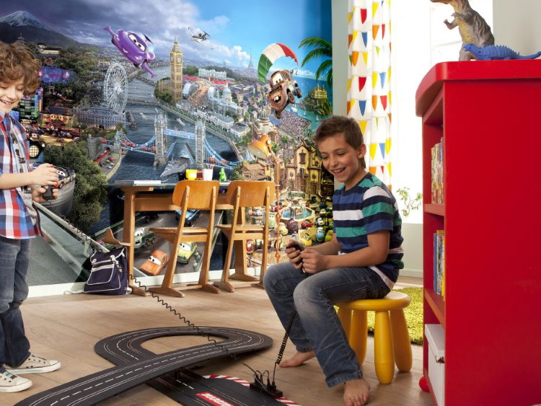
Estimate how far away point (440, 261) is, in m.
1.88
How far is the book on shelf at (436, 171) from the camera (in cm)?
185.4
